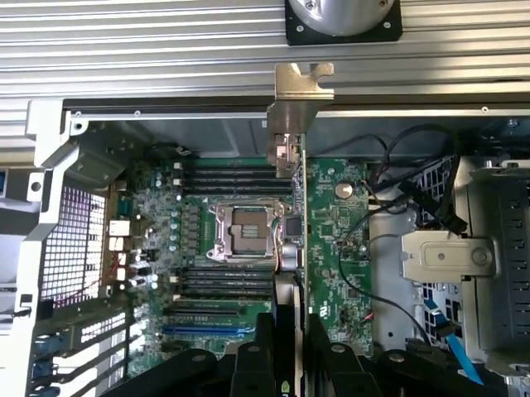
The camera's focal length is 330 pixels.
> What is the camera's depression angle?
79°
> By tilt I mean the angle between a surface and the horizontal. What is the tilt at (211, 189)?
7°
